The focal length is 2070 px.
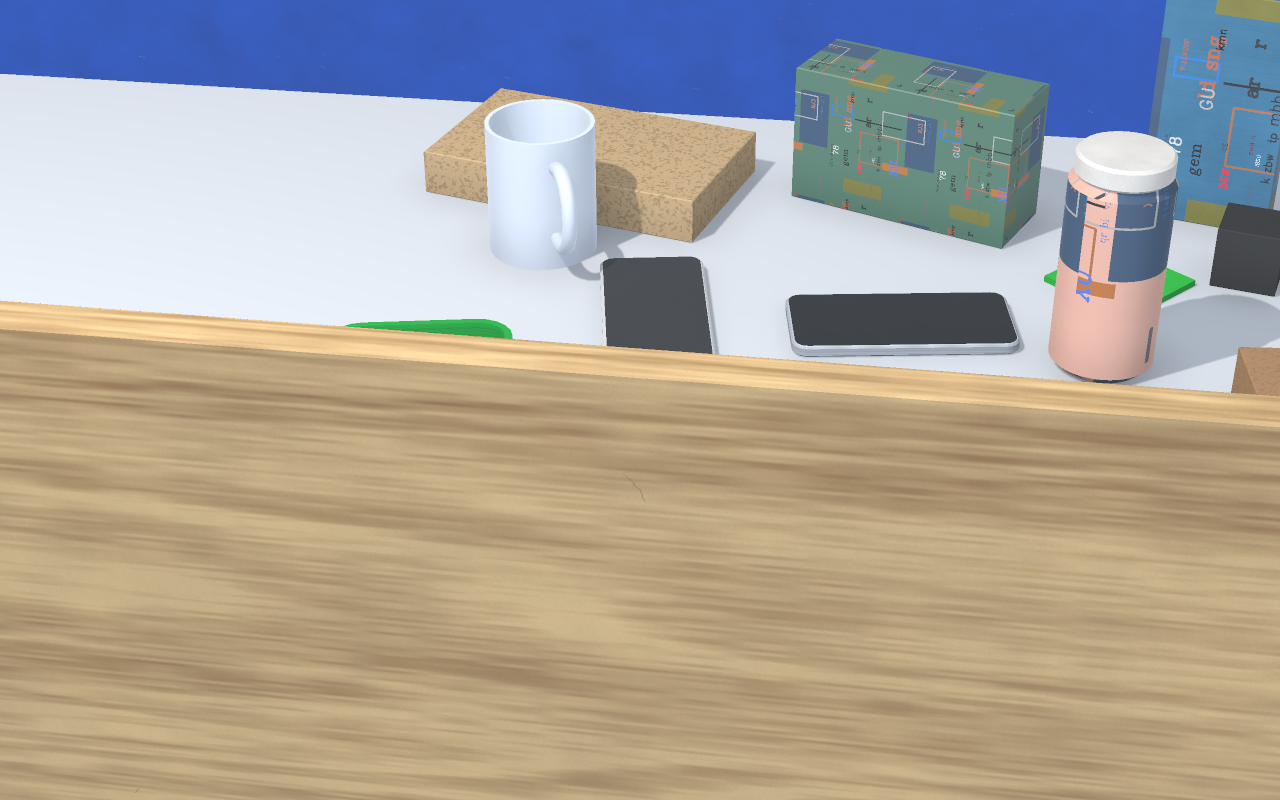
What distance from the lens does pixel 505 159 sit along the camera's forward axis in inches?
55.35

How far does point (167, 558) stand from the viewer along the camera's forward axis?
0.795 meters

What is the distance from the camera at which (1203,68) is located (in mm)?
1438

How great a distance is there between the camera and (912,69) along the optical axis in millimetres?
1480

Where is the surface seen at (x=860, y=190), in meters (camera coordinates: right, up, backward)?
(0.160, 0.152, -1.504)

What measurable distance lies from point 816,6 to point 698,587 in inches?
42.72

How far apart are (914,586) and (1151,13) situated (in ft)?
3.597

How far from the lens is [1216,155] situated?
146.5cm

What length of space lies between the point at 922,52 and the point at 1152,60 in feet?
0.630

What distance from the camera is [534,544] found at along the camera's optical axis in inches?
30.08

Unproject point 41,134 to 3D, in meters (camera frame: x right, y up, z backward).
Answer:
(-0.474, 0.210, -1.638)

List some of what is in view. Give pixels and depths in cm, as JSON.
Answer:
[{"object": "jar", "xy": [1113, 256], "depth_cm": 125.7}, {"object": "phone", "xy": [900, 324], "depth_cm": 135.9}]

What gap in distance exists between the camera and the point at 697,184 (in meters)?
1.480

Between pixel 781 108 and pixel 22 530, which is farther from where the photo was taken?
pixel 781 108

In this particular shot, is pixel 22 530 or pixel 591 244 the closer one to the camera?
pixel 22 530

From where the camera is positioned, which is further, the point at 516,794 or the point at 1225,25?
the point at 1225,25

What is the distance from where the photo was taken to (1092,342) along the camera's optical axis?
1291 millimetres

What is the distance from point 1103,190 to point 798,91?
313mm
